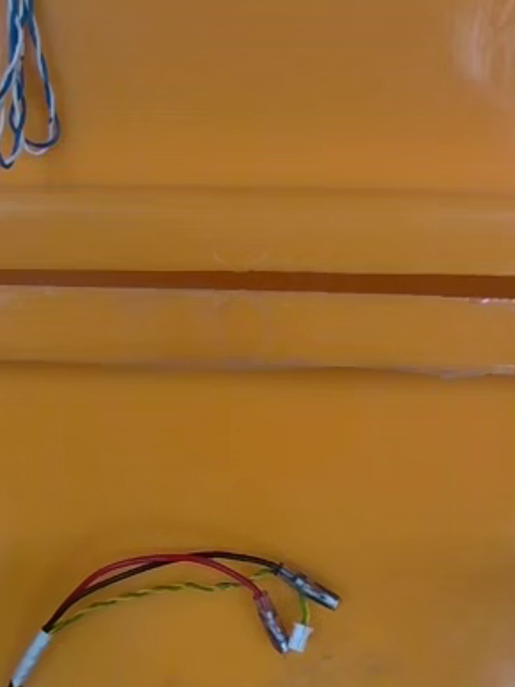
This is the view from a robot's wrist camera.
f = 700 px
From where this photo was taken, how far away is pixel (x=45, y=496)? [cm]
21.2 cm, roughly.
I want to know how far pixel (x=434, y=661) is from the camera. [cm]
The depth is 22.2 cm.
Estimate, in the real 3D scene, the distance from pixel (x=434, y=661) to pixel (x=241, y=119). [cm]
Just about 18.0 cm.
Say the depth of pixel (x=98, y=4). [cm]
Around 19.3 cm.
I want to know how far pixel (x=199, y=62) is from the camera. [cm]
Looks like 19.6 cm.
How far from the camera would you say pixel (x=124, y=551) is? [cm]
Pixel (x=124, y=551) sits about 21.5 cm away.
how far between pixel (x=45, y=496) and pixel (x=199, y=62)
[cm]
About 13.2 cm, straight-line.
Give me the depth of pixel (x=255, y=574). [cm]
Depth: 21.5 cm.
